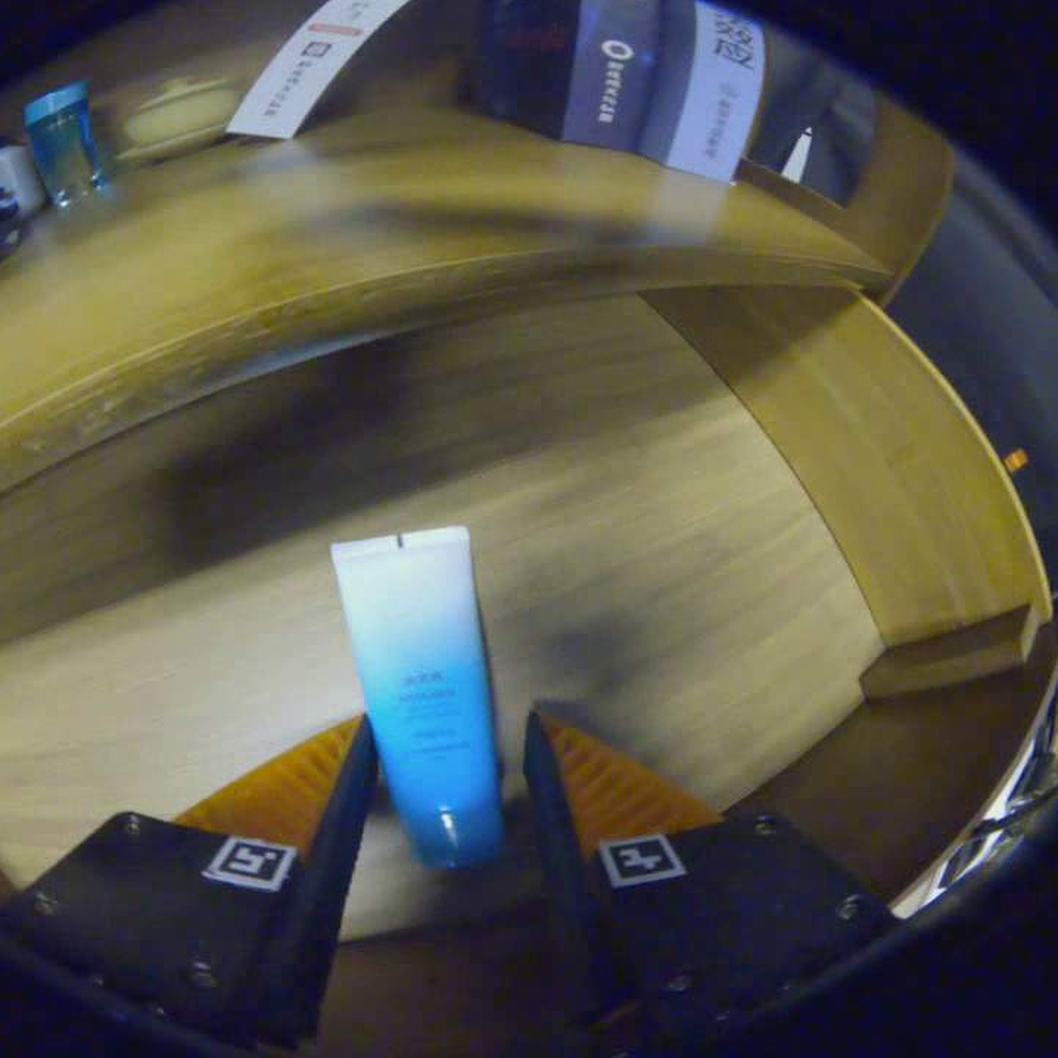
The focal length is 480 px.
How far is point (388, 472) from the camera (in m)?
0.190
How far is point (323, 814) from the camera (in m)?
0.090
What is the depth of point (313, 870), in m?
0.068
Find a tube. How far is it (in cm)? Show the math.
Position in the image: (456, 834)
Edge pixels: (367, 708), (490, 692)
Apparent size = sqrt((490 - 367)^2 + (708 - 692)^2) = 124 px
Real size ≈ 3.5 cm
Depth = focal length * real size / apparent size = 480 * 3.5 / 124 = 13.5 cm
